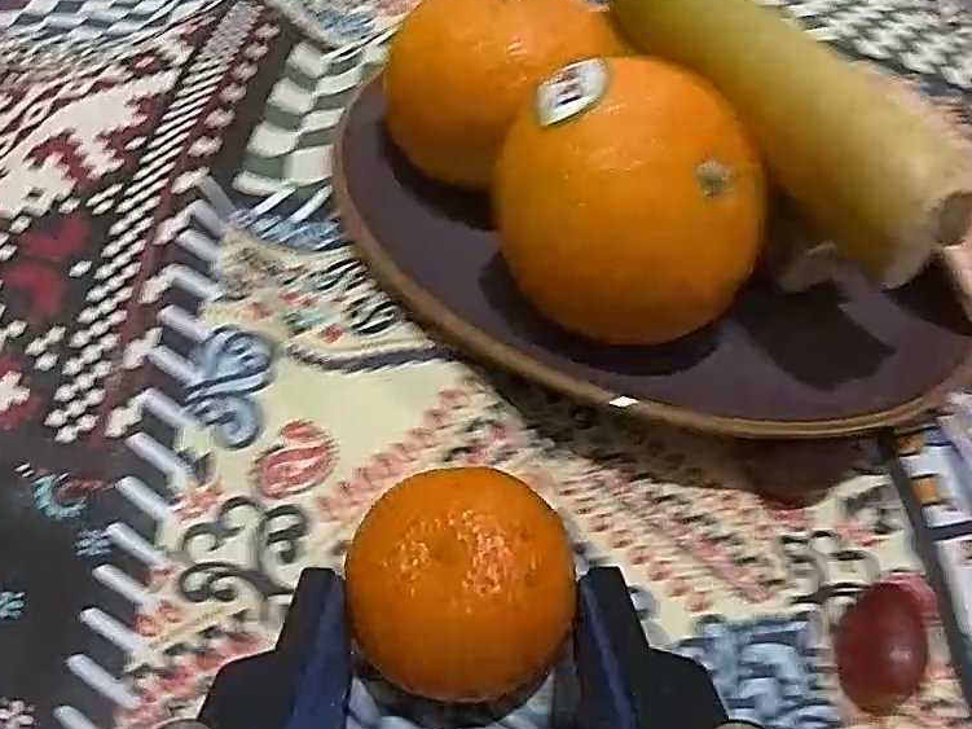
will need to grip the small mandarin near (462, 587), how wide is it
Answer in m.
It's about 0.035 m across.

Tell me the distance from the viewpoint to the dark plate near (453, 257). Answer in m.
That's 0.188 m.

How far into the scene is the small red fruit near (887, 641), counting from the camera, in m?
Roughly 0.133 m.

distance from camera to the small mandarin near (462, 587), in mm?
Around 111 mm.

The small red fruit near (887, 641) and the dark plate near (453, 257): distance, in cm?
Roughly 12.9 cm in a straight line.

